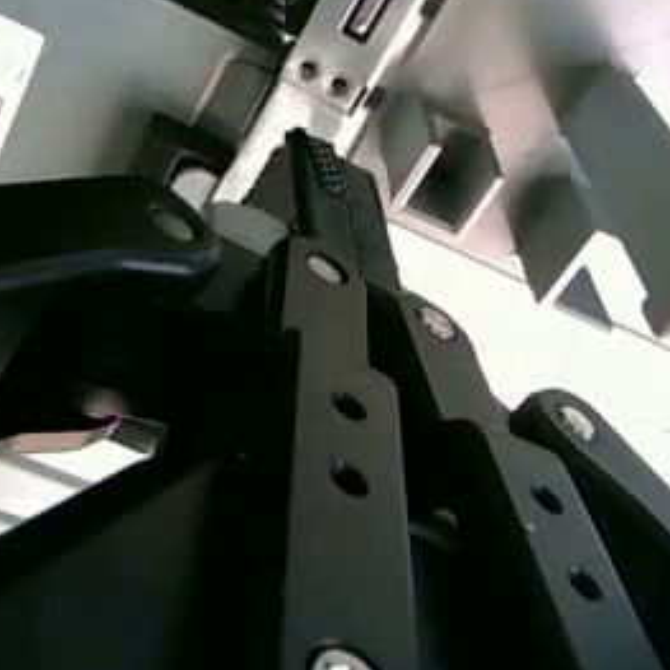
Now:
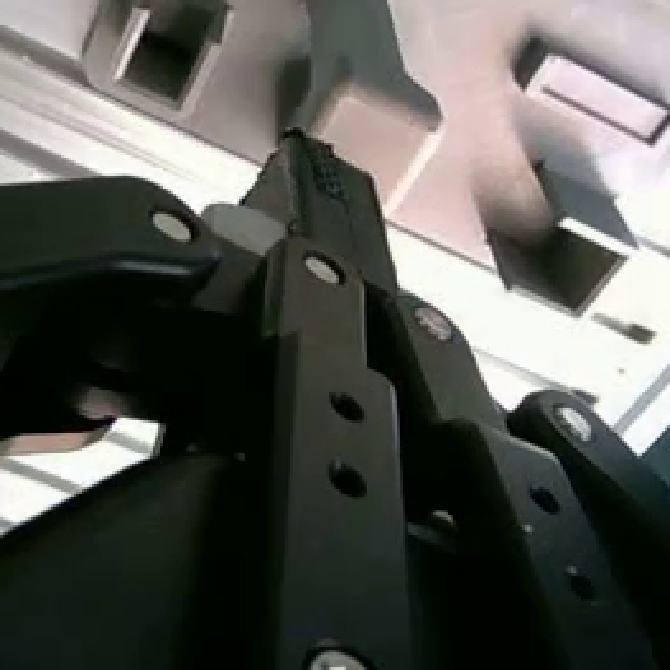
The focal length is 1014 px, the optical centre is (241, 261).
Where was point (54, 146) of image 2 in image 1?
hidden
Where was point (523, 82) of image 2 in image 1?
out of view
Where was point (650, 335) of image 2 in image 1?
out of view
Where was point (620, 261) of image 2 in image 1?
out of view
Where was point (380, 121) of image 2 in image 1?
out of view
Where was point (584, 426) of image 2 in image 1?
on the gripper
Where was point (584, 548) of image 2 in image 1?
on the gripper
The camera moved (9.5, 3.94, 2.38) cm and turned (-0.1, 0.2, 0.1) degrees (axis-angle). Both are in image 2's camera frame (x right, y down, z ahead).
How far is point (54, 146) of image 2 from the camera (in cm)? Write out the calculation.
Match in image 1: hidden, so can't triangulate
Estimated depth ≈ 39.1 cm
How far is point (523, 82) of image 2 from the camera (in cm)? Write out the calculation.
Match in image 1: out of view, so can't triangulate
Estimated depth ≈ 35.5 cm
